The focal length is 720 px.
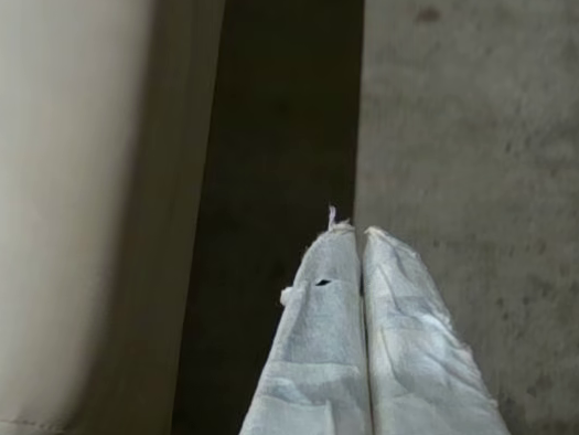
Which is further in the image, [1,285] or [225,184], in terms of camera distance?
[225,184]

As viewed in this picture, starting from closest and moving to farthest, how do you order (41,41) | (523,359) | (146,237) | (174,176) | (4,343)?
1. (4,343)
2. (41,41)
3. (146,237)
4. (174,176)
5. (523,359)

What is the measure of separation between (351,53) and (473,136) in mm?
156

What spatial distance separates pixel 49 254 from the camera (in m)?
0.263

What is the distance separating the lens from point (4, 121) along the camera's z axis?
10.89 inches

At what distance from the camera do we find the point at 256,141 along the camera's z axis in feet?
2.443

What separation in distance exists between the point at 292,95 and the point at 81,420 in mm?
537

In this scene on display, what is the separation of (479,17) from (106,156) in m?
0.606

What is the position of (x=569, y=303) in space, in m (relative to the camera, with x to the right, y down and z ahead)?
(0.269, 0.083, 0.683)

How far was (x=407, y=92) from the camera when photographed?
2.498 ft

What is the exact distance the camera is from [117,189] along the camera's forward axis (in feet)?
0.933

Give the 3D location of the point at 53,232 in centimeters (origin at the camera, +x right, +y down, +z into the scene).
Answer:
(-8.8, 0.6, 26.6)

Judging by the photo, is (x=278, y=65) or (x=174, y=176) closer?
(x=174, y=176)

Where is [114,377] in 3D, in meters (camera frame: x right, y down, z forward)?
(-0.073, 0.066, 0.293)

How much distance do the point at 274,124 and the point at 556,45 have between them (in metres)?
0.311

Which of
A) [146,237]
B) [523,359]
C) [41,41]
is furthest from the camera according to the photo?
[523,359]

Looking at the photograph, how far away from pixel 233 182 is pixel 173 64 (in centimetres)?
38.4

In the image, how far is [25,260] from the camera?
261mm

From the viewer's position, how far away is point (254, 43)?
784 millimetres

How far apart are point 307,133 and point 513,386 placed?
12.68 inches

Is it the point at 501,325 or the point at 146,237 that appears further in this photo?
the point at 501,325

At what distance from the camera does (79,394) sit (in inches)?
10.40

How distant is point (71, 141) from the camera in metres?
0.279
